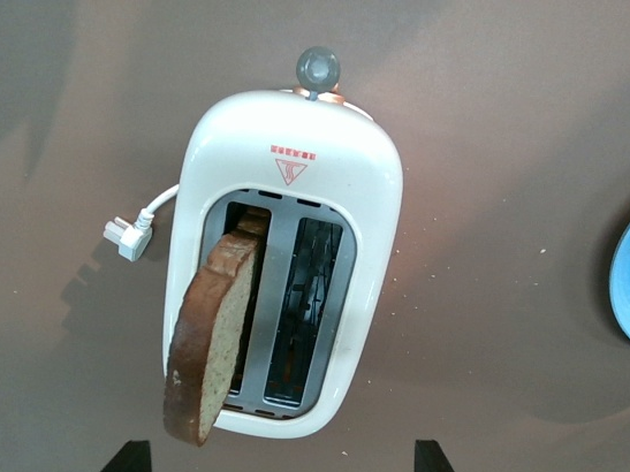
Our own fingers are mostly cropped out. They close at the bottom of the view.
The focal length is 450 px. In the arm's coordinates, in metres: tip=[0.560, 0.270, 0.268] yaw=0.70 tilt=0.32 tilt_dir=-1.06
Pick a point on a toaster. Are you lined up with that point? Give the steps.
Toaster: at (286, 296)
Spot straight below the gripper: (307, 304)
Error right in the picture: about -0.012 m
Error up in the picture: about 0.006 m
Picture right, in the arm's axes = (cos(yaw), sin(yaw)) = (cos(0.70), sin(0.70)) = (0.765, 0.644)
Picture up, in the arm's axes = (-sin(yaw), cos(yaw)) = (-0.644, 0.765)
Move = error right * picture right + error up * picture up = -0.012 * (0.765, 0.644) + 0.006 * (-0.644, 0.765) = (-0.013, -0.003) m
Target = tip + move = (0.560, 0.270) + (-0.013, -0.003) = (0.547, 0.267) m
Distance to move = sqrt((-0.013)^2 + (-0.003)^2) = 0.013 m
Lined up (within 0.02 m)? 0.013 < 0.02, so yes
